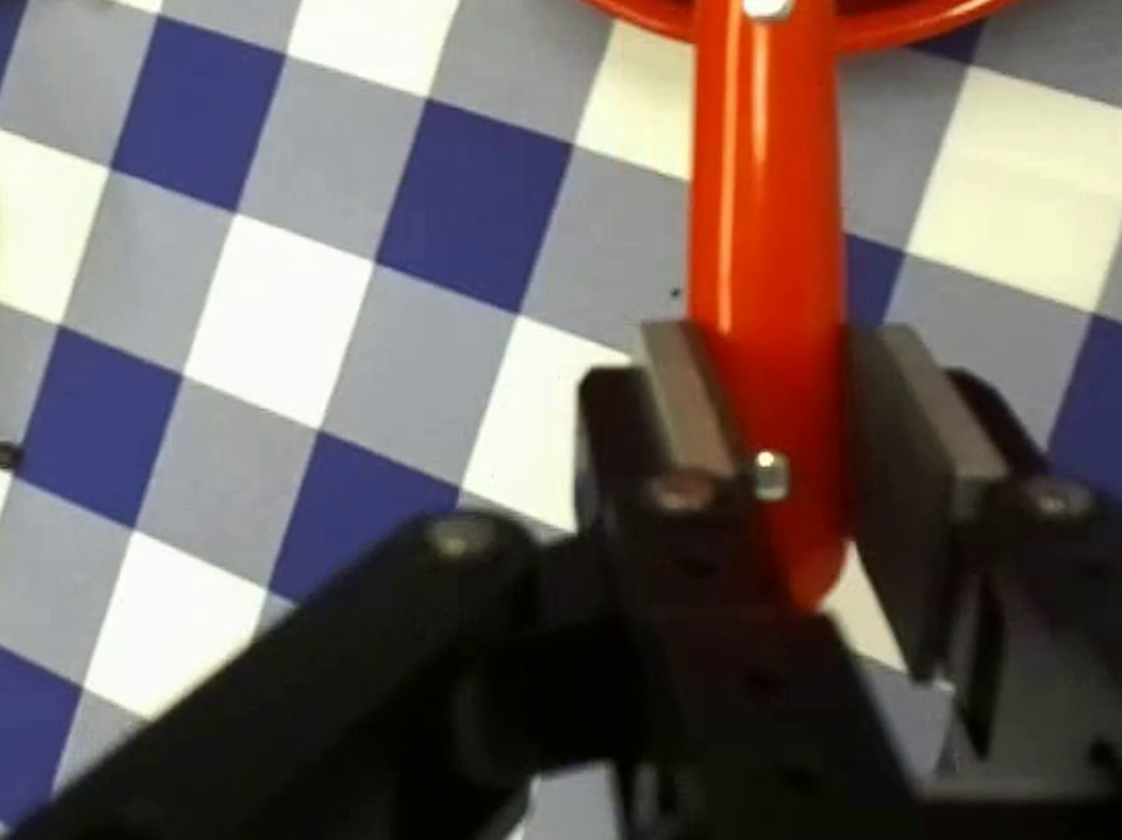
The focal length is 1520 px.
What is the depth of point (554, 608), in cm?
12.0
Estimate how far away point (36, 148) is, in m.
0.42
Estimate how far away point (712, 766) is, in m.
0.09
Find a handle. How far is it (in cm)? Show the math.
Pixel: (764, 256)
Edge pixels: (691, 212), (840, 212)
Size in the image = 840 - 691 = 149 px
Actual size ~ 1.7 cm
Depth = focal length * actual size / size in the image = 1520 * 1.7 / 149 = 17.3 cm
